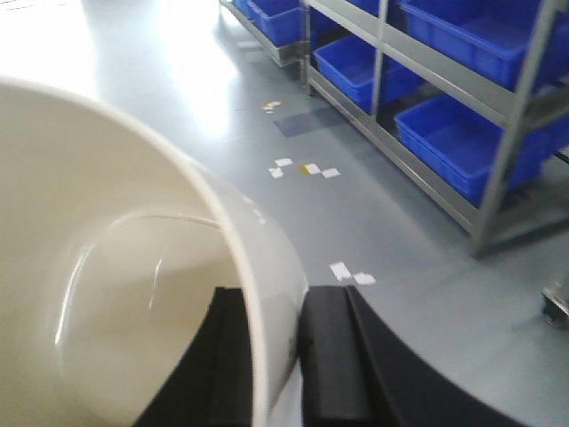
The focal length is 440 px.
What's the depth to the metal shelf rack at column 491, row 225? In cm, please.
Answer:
128.2
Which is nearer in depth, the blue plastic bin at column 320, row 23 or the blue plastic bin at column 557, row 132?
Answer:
blue plastic bin at column 557, row 132
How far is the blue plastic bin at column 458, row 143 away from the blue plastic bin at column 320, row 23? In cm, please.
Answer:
93.1
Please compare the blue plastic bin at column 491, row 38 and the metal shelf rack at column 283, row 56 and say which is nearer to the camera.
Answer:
blue plastic bin
